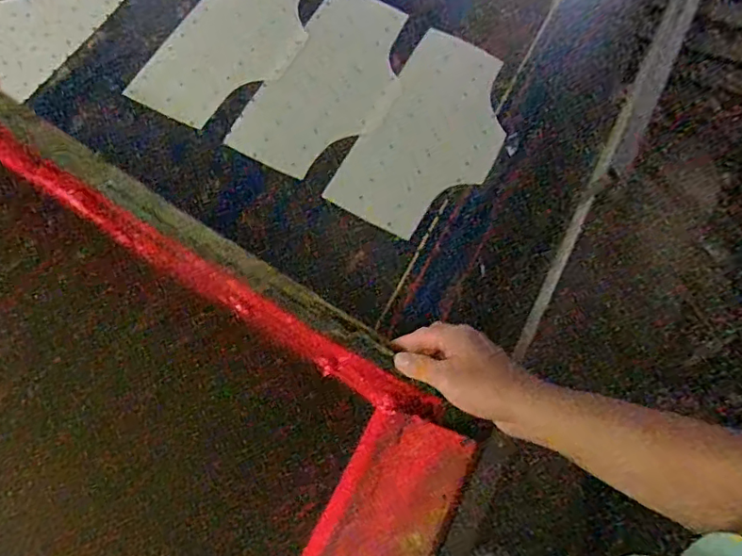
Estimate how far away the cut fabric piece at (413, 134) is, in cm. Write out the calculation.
Endpoints: (489, 53), (377, 226)
True size ≈ 27.0 cm
Size in pixels = sqrt((489 - 377)^2 + (226 - 53)^2) = 206 px
Focal length ≈ 540 px
Distance = focal length * true size / size in pixels = 540 * 27.0 / 206 = 70.8 cm
